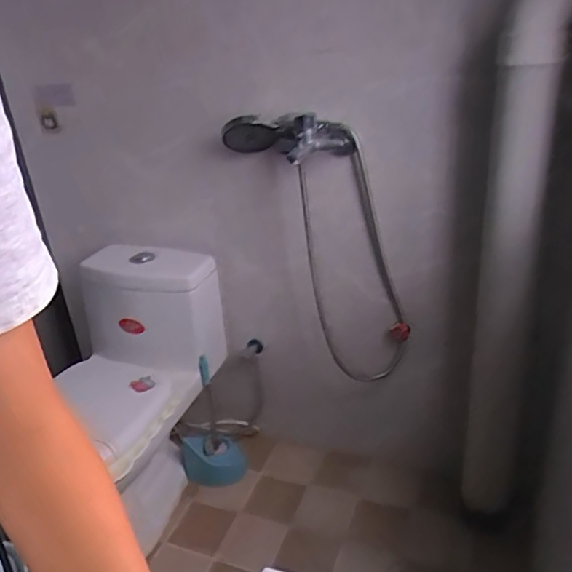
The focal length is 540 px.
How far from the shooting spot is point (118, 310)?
60.26 inches

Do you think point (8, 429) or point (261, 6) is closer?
point (8, 429)

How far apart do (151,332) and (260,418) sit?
484 millimetres

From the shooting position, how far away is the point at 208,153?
1484 mm

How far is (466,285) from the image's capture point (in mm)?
1350

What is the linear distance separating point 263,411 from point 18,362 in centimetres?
147.7

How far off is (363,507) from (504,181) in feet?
3.33

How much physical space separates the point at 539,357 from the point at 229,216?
848 millimetres

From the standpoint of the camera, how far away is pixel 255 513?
5.498 feet

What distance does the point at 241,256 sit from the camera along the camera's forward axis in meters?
1.52

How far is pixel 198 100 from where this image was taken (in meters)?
1.48

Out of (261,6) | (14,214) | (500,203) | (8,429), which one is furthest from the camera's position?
(261,6)

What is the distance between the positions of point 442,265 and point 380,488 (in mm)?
680

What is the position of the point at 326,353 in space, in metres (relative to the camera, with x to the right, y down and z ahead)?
(0.110, 0.184, 1.479)

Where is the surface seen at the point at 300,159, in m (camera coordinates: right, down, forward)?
(0.031, -0.282, 1.203)

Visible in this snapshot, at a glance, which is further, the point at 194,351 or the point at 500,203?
the point at 194,351

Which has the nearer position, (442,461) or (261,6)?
(261,6)

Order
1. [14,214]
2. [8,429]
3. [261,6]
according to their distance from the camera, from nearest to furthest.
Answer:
[14,214], [8,429], [261,6]

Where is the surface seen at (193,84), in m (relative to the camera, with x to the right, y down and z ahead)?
(-0.250, -0.546, 1.471)

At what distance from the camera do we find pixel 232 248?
1.52 meters

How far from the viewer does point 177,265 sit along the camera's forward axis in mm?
1510

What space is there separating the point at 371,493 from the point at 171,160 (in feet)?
3.70

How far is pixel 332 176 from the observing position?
4.459 feet
